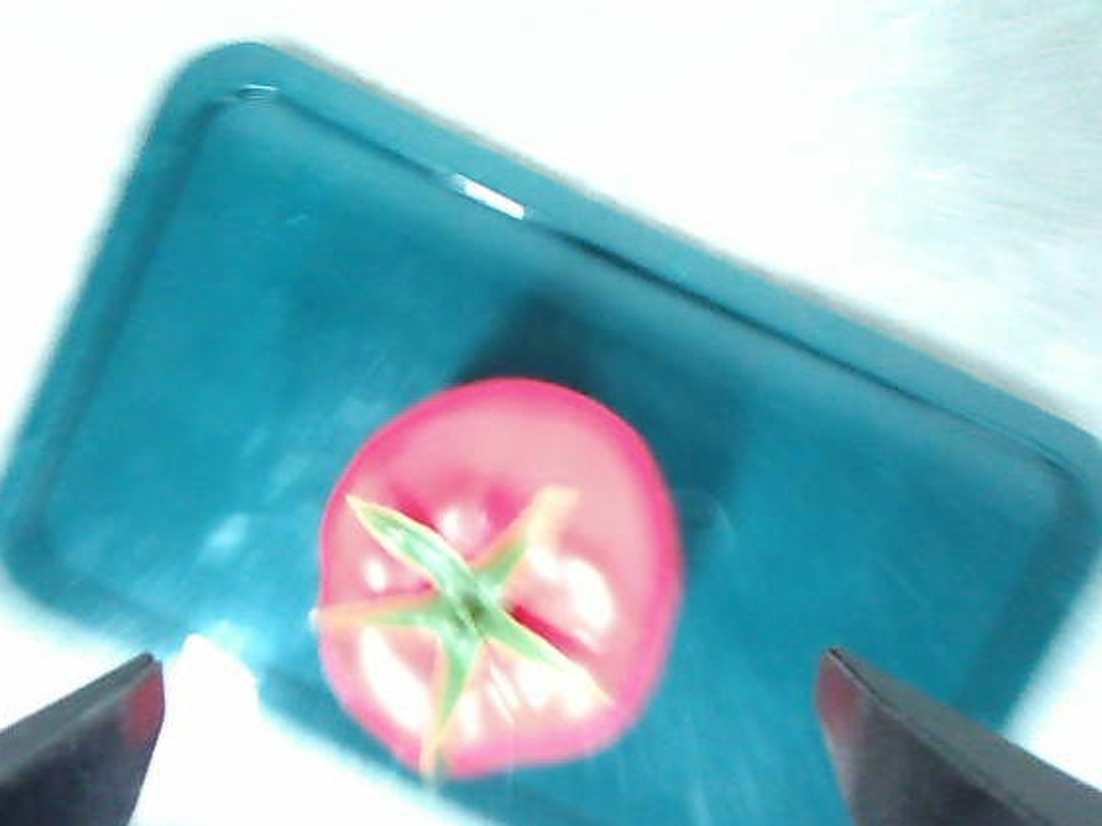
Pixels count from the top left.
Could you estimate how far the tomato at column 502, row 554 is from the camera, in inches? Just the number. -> 6.7
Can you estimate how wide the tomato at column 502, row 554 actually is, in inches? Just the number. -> 3.1
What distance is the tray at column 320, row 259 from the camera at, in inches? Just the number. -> 9.2
